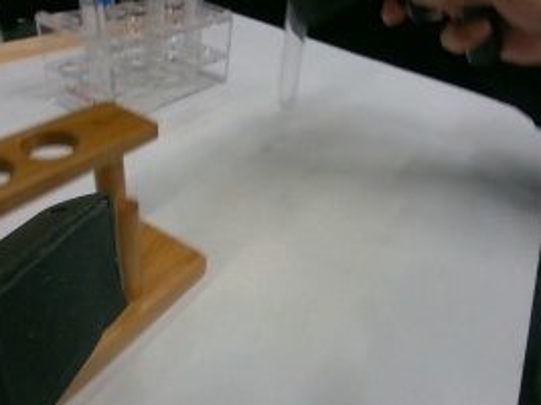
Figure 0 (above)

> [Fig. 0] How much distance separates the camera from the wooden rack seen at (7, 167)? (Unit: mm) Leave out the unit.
178
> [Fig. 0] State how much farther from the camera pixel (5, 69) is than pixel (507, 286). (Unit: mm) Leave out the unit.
151
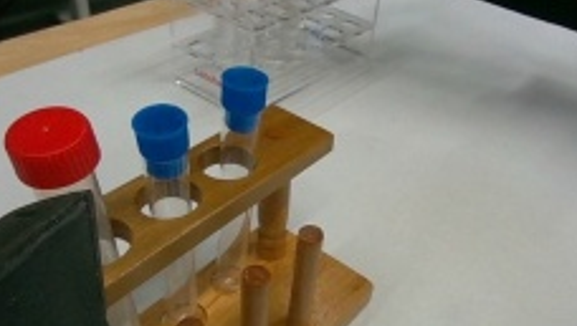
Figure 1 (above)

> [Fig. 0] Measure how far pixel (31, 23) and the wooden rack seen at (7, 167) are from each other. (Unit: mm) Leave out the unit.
2496
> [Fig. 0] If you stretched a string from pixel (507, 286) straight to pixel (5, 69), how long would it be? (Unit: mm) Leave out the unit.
470
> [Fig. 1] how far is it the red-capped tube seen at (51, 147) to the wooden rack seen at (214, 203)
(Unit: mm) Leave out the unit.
67
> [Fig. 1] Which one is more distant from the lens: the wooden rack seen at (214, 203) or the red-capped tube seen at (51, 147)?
wooden rack
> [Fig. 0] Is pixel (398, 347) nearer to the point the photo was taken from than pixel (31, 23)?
yes
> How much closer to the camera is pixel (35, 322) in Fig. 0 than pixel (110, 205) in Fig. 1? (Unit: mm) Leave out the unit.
124
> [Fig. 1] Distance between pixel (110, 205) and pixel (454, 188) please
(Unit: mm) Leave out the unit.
229
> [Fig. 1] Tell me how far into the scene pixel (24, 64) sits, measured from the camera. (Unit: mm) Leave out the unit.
485
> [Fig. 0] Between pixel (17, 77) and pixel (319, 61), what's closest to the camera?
pixel (17, 77)
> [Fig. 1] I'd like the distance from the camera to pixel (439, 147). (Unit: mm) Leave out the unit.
383
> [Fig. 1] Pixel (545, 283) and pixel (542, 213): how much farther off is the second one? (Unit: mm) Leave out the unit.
47
